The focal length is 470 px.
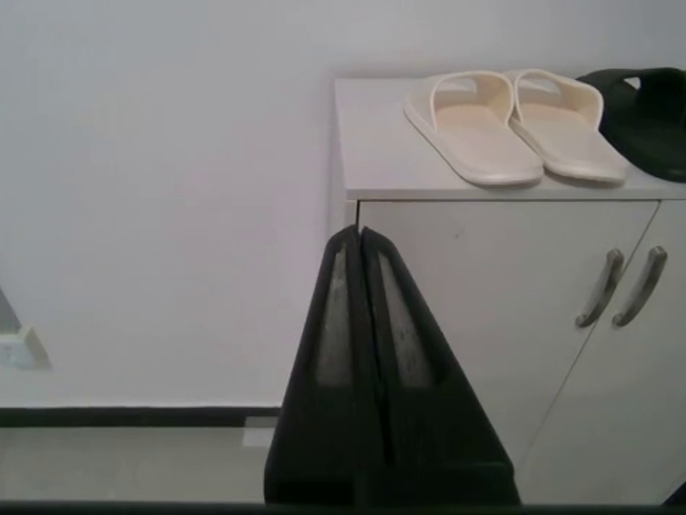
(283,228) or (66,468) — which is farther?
(66,468)

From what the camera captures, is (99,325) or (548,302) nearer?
(548,302)

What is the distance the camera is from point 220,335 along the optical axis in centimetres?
69.6

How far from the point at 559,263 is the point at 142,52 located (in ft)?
1.416

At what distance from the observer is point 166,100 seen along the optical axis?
0.485 metres

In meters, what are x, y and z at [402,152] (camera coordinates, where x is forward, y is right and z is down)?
(0.339, 0.042, -0.076)

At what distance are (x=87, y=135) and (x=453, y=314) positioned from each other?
430 millimetres

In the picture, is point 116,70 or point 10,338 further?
point 10,338

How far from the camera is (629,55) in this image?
0.513 metres

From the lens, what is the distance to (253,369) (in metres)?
0.752

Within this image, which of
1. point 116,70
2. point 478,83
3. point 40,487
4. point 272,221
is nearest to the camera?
point 478,83

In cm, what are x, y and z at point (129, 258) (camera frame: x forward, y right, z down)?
(59.9, -28.4, 0.1)

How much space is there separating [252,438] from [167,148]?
541 mm

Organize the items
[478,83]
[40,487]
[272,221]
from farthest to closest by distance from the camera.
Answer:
[40,487] → [272,221] → [478,83]

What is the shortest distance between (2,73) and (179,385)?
0.513m

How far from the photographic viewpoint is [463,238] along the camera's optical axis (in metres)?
0.326

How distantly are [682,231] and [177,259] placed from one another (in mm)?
533

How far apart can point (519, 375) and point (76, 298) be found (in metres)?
0.576

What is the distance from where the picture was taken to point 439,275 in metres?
0.345

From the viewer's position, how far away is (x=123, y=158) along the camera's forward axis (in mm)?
518

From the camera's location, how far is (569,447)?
1.726 ft

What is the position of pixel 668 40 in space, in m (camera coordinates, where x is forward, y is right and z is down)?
(0.509, 0.347, -0.231)

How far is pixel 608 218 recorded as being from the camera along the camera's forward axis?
330mm
